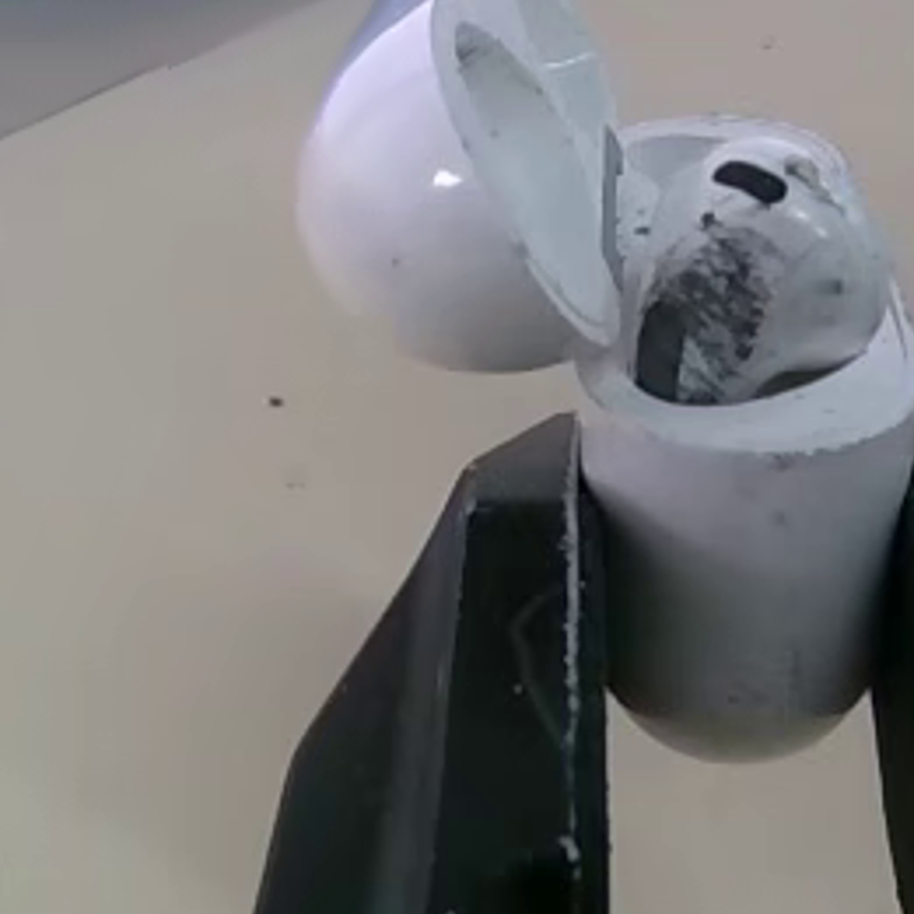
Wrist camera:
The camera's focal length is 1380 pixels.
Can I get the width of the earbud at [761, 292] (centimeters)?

1.4

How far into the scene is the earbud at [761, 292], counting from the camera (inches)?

3.0

